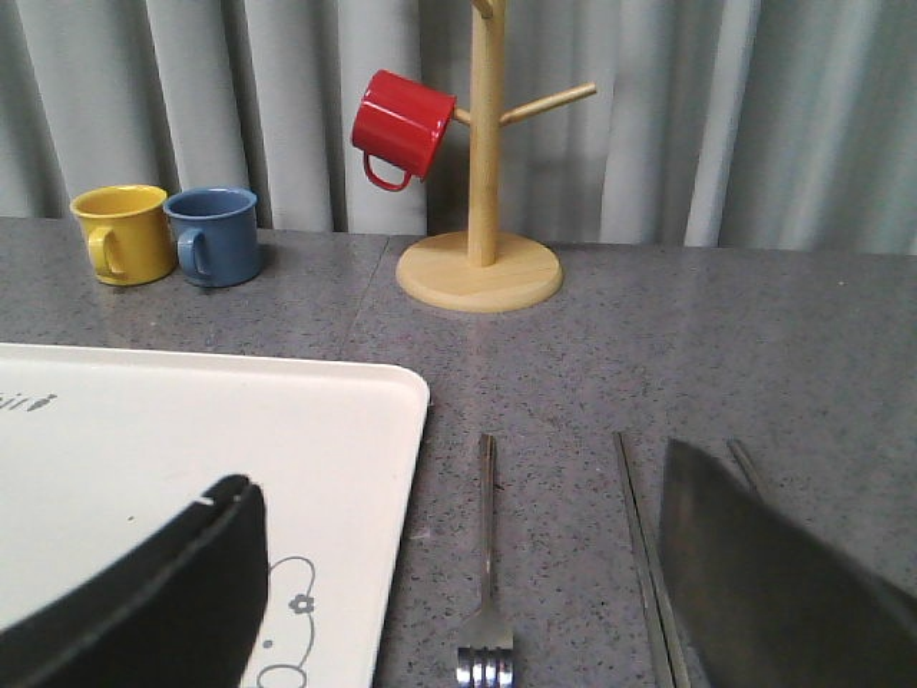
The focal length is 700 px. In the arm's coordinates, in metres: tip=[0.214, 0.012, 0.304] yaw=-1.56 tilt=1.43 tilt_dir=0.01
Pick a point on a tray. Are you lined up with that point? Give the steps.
Tray: pixel (116, 436)
Going straight down, the gripper lands: below the image
Offset right in the image ≈ -0.215 m
Offset up in the image ≈ 0.258 m
Image right, in the arm's axes = (cos(yaw), sin(yaw)) = (cos(-1.56), sin(-1.56)) = (0.011, -1.000)
Image up, in the arm's axes = (-sin(yaw), cos(yaw)) = (1.000, 0.011)
Move = offset right × image right + offset up × image up = -0.215 × (0.011, -1.000) + 0.258 × (1.000, 0.011) = (0.256, 0.218) m
Target = tip + move = (0.214, 0.012) + (0.256, 0.218) = (0.470, 0.230) m
Length of the move = √(0.256² + 0.218²) = 0.336 m
Lined up (within 0.02 m)? 0.336 ≥ 0.02, so no
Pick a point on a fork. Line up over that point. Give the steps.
Fork: pixel (485, 637)
Going straight down, the gripper lands: below the image
Offset right in the image ≈ 0.002 m
Offset up in the image ≈ 0.125 m
Image right, in the arm's axes = (cos(yaw), sin(yaw)) = (cos(-1.56), sin(-1.56)) = (0.011, -1.000)
Image up, in the arm's axes = (-sin(yaw), cos(yaw)) = (1.000, 0.011)
Move = offset right × image right + offset up × image up = 0.002 × (0.011, -1.000) + 0.125 × (1.000, 0.011) = (0.125, -0.001) m
Target = tip + move = (0.214, 0.012) + (0.125, -0.001) = (0.339, 0.011) m
Length of the move = √(0.125² + (-0.001)²) = 0.125 m
Lined up before moving (within 0.02 m)? 0.125 ≥ 0.02, so no
